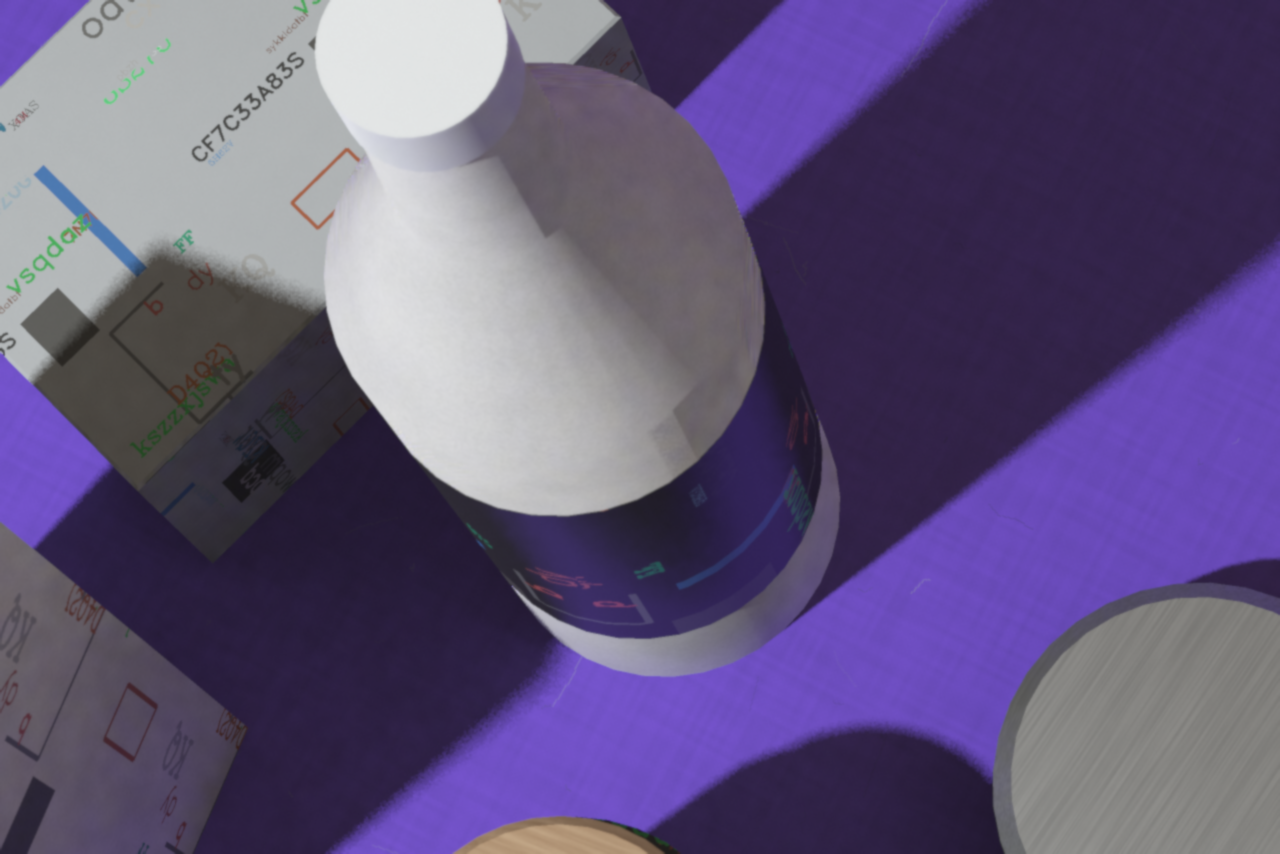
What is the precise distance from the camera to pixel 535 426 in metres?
0.752

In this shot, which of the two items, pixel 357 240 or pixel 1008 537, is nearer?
pixel 357 240

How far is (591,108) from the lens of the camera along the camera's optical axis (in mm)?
740

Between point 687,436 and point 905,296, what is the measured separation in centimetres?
18.5

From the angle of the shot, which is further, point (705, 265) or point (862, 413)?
point (862, 413)

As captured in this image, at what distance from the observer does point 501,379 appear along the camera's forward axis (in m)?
0.743

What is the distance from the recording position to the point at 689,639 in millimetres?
907

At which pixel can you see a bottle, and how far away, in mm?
(573, 338), 737 mm

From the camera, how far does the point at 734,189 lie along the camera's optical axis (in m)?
0.966

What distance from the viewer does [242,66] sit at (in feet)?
3.005

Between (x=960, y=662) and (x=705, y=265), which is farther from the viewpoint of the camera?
(x=960, y=662)

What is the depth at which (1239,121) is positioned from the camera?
0.954m

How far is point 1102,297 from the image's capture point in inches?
37.33

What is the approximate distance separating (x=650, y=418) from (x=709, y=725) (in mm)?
189

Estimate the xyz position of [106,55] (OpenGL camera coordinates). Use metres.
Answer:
(-0.114, 0.079, -0.921)

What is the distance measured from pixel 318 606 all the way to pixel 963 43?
0.192 m

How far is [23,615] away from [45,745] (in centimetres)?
4.5

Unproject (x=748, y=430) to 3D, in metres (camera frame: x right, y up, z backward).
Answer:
(0.020, -0.001, -0.811)
